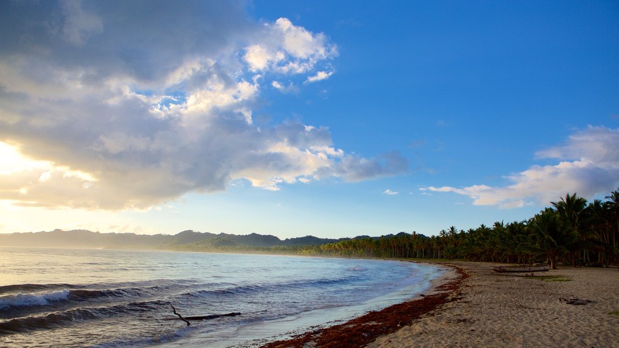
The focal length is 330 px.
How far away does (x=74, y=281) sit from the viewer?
31641 millimetres

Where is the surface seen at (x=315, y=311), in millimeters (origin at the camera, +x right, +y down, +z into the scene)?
(345, 8273, 19672)

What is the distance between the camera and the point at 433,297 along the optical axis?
22.3 metres

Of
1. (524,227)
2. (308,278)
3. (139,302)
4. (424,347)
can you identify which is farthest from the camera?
(524,227)

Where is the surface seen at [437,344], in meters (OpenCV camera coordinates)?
(3.69, 4.90, 9.38)

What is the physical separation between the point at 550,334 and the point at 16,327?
67.0ft

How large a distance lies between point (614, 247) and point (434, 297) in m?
44.5

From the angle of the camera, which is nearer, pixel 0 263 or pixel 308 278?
pixel 308 278

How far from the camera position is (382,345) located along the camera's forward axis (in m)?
10.2

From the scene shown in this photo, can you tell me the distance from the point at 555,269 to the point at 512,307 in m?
41.7

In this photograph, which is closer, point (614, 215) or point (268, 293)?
point (268, 293)

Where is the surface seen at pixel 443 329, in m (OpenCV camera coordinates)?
(4.66, 5.40, 11.34)

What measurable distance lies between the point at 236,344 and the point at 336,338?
371 cm

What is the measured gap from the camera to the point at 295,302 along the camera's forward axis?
23.4m

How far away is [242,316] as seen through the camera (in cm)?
1780

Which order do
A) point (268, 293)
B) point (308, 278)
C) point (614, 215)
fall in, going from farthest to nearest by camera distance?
point (614, 215) > point (308, 278) > point (268, 293)

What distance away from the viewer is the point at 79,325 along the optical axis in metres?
15.0

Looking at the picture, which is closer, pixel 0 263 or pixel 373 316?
pixel 373 316

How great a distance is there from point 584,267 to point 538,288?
132ft

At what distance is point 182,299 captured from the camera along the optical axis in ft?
75.8

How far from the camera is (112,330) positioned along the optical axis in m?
14.3

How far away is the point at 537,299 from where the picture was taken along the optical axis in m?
17.7

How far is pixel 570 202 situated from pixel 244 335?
6168 centimetres
